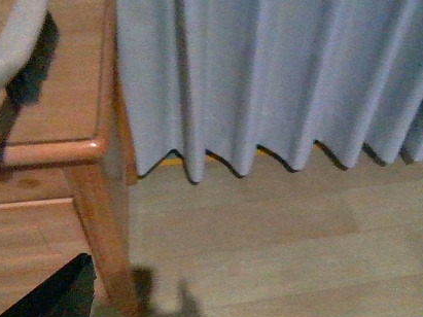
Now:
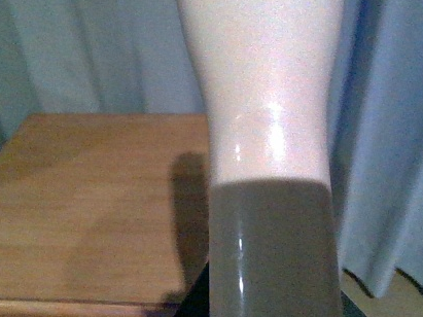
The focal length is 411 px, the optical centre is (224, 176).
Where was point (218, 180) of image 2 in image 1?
moved
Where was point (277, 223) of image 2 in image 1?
moved
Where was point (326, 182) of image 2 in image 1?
moved
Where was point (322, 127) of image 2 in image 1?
moved
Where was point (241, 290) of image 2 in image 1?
moved
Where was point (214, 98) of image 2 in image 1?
moved
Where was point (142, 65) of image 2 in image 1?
out of view
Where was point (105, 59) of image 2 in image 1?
out of view
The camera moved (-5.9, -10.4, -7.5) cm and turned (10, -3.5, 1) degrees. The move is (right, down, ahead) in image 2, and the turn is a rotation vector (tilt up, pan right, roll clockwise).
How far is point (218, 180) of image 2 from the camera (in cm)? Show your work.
In image 1: it moved, so can't triangulate
Depth by eye ~ 7.9 cm
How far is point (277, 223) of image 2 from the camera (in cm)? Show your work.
In image 1: it moved, so can't triangulate
Depth by eye ~ 7.1 cm
